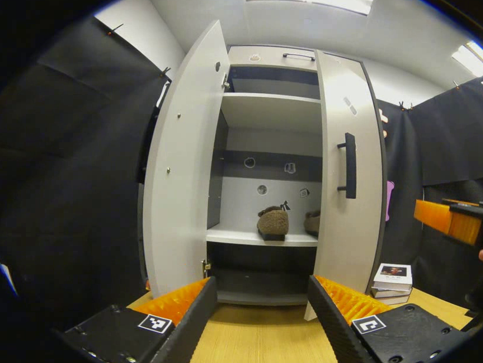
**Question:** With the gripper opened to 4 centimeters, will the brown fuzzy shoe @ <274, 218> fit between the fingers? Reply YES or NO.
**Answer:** NO

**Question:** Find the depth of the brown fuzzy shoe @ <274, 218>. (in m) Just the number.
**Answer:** 0.444

